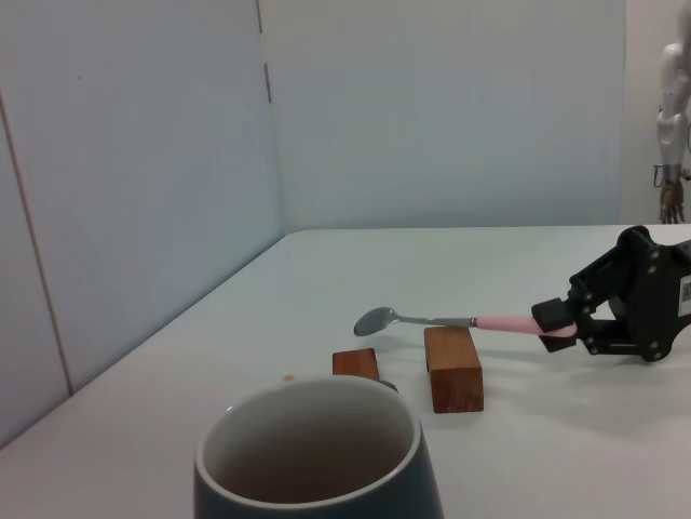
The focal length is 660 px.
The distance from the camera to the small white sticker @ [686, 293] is 39.0 cm.
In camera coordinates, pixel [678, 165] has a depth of 203.5 cm.
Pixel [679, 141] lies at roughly 201.4 cm from the camera.
